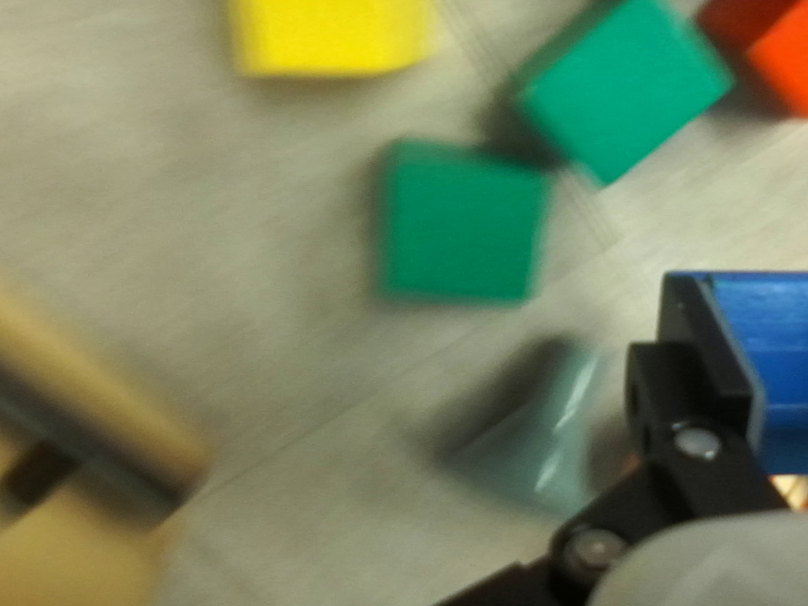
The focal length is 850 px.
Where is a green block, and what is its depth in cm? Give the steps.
Pixel: (627, 76)
Edges: (548, 138), (691, 24)
Size in the image = sqrt((691 - 548)^2 + (138 - 24)^2) = 183 px
Physical size: about 4.1 cm
Distance = focal length * physical size / size in the image = 850 * 4.1 / 183 = 19.0 cm
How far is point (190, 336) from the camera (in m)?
0.25
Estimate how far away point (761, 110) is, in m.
0.23
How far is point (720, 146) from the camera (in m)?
0.24
